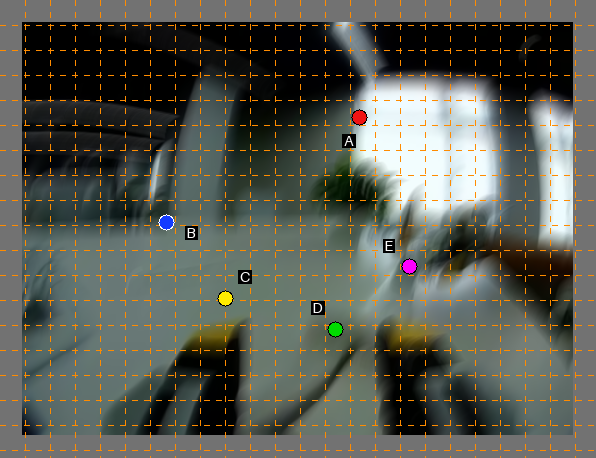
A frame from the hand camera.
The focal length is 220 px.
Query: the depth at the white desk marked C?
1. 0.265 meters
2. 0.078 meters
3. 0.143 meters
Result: 1
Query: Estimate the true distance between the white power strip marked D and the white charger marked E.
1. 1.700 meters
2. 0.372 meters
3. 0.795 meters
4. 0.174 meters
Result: 4
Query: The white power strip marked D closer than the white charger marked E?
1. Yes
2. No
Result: 1
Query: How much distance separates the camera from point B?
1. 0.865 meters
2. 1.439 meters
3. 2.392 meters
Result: 3
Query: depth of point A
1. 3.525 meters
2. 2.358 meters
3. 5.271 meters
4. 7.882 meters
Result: 2
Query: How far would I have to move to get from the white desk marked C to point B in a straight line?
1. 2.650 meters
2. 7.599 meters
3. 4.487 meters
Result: 1
